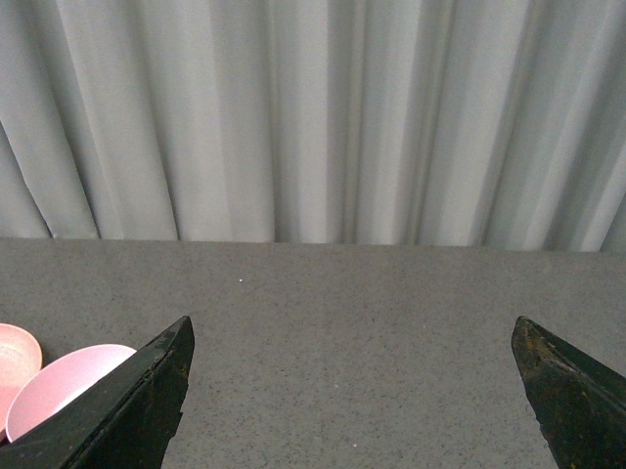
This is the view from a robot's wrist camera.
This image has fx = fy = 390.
> find the forward offset of the bowl at x=68, y=376 from the fingertips along the gripper's pointing direction
That'd be 7.9 inches.
> Report the horizontal and vertical correction that brings the gripper in line with the bowl at x=68, y=376.
10.4 inches left and 10.1 inches down, roughly.
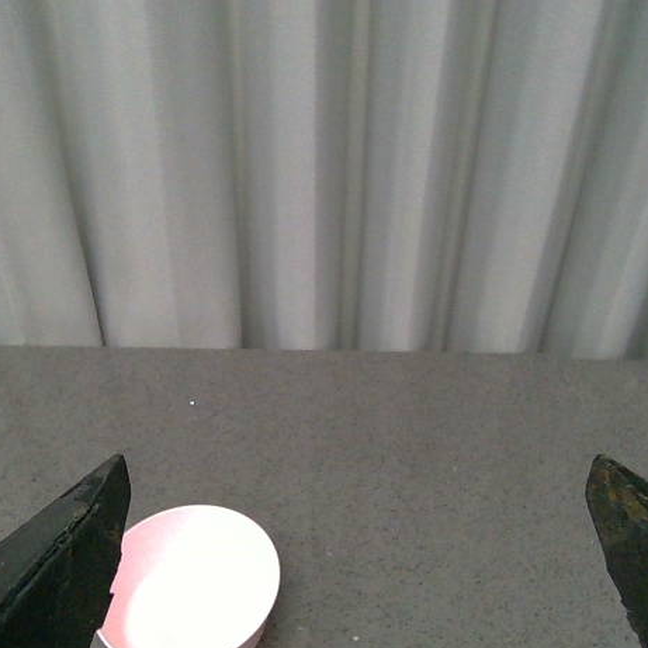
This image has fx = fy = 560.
> find the forward offset of the bowl at x=196, y=584 from the fingertips along the gripper's pointing direction
That'd be 7.8 inches.
> Report the horizontal and vertical correction that brings the gripper in line with the bowl at x=196, y=584.
3.5 inches left and 11.7 inches down, roughly.
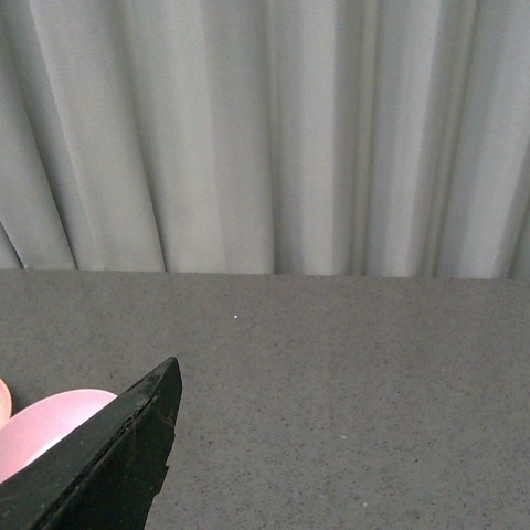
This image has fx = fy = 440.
> find the forward offset of the bowl at x=54, y=416 from the fingertips along the gripper's pointing direction
That'd be 8.3 inches.
> Report the horizontal and vertical correction that brings the gripper in line with the bowl at x=54, y=416.
10.1 inches left and 10.1 inches down, roughly.
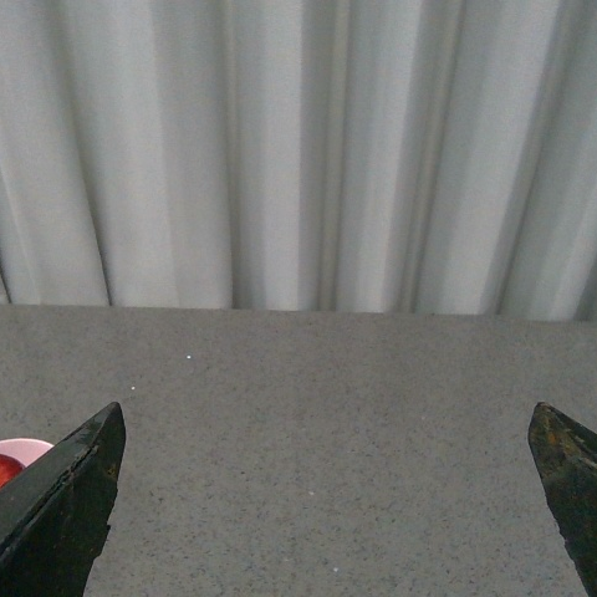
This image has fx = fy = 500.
> find the forward offset of the bowl at x=23, y=448 from the fingertips along the gripper's pointing direction
That'd be 8.9 inches.
> Report the horizontal and vertical correction that brings the gripper in line with the bowl at x=23, y=448.
8.9 inches left and 9.8 inches down, roughly.
